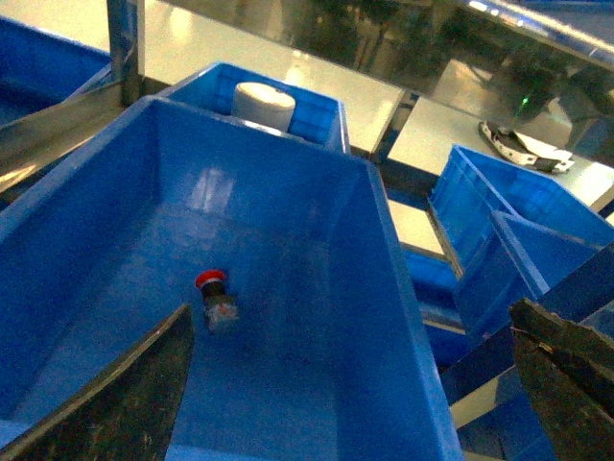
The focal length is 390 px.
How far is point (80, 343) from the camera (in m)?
0.41
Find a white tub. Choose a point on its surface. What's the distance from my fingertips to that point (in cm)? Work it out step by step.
Where the fingertips would meet: at (347, 326), depth ≈ 10.0 cm
White tub: at (266, 105), depth ≈ 86.5 cm
Ahead = object depth - fingertip depth = 86.5 - 10.0 = 76.5 cm
Right of the fingertips ≈ -11.4 cm
Down from the fingertips ≈ -32.2 cm
Straight-line distance = √(ahead² + right² + down²) = √(76.5² + (-11.4)² + (-32.2)²) = 83.8 cm
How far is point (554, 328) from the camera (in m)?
0.08
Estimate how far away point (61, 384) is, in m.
0.37
